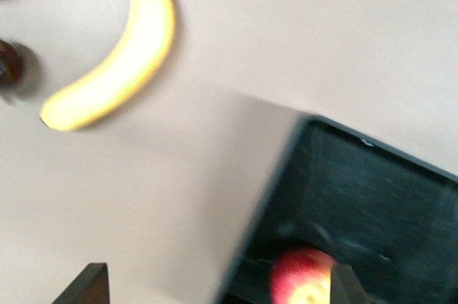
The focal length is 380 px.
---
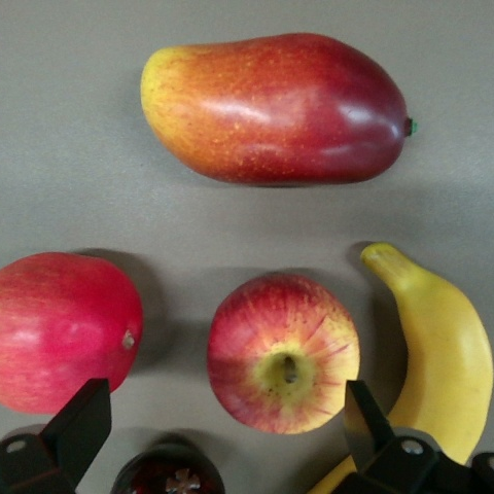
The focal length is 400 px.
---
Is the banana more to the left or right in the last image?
right
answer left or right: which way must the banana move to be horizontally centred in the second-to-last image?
right
